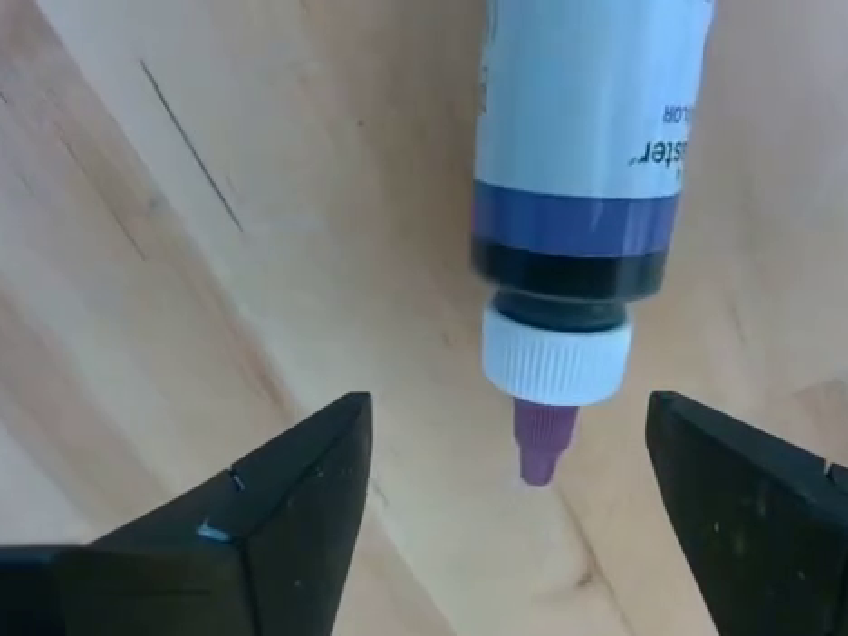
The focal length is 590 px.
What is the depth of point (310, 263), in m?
0.130
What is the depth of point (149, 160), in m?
0.123
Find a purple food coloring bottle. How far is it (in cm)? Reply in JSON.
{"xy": [586, 162], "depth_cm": 8.8}
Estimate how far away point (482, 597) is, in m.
0.161
